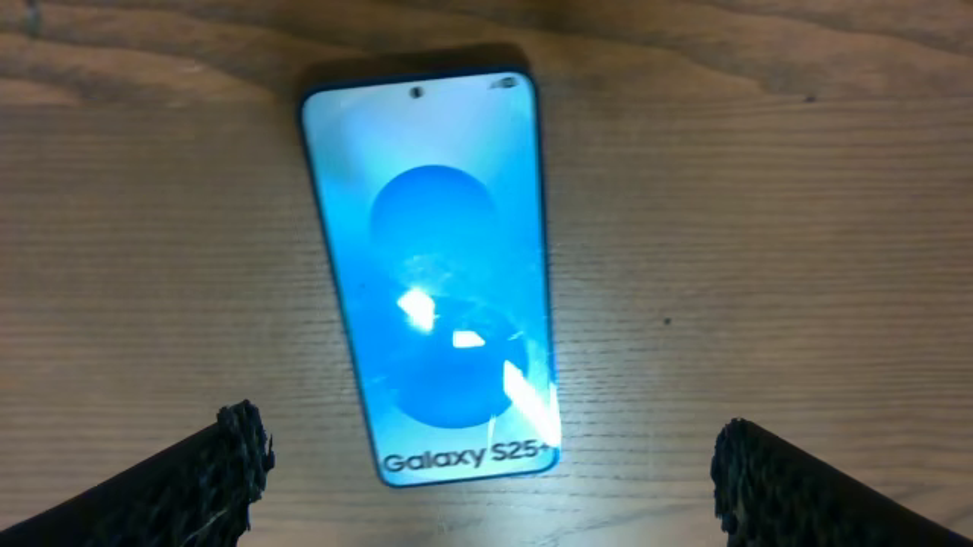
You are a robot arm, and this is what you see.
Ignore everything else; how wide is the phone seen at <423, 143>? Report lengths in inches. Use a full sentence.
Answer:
Width-wise, the phone seen at <423, 143> comes in at 2.9 in.
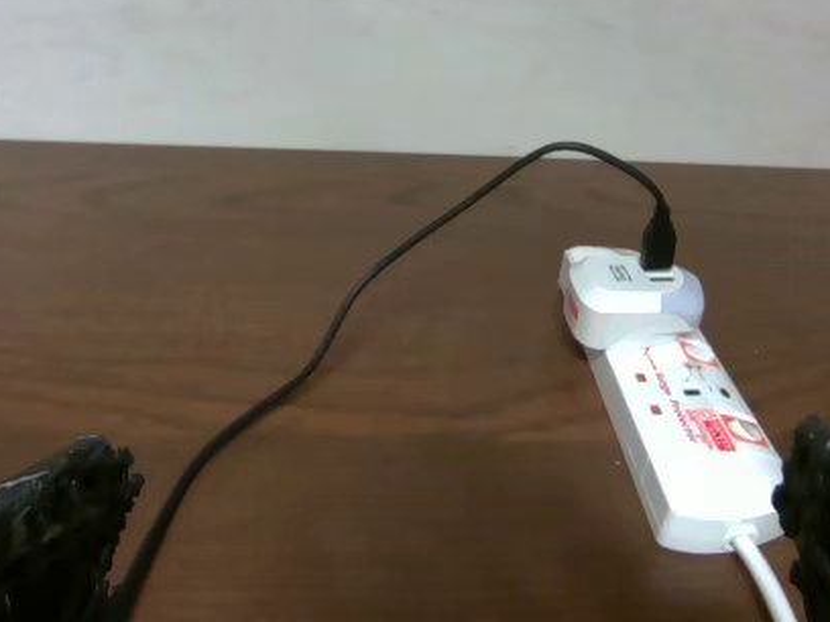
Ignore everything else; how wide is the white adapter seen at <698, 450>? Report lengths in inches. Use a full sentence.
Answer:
Width-wise, the white adapter seen at <698, 450> comes in at 2.5 in.
